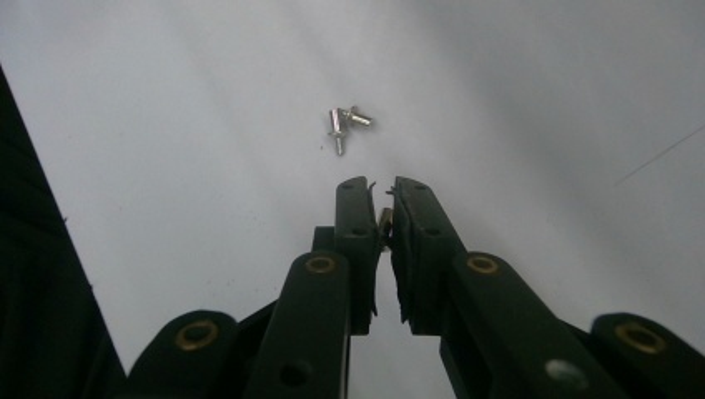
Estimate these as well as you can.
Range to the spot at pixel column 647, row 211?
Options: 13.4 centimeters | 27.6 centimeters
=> 13.4 centimeters
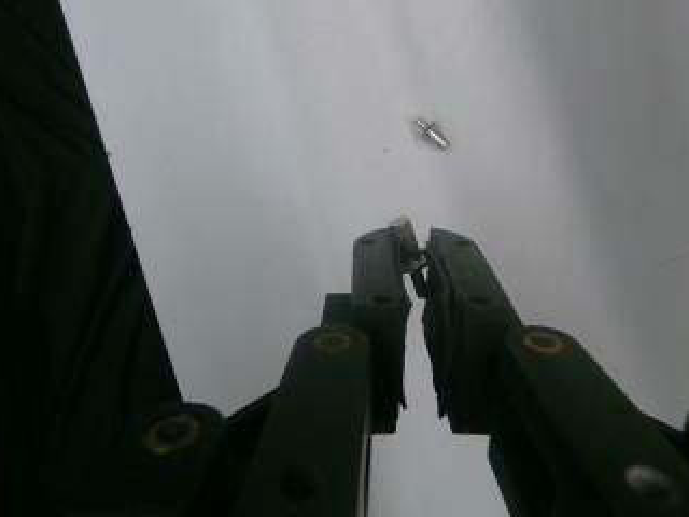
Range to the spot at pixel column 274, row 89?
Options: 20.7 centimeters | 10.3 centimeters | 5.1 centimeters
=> 20.7 centimeters
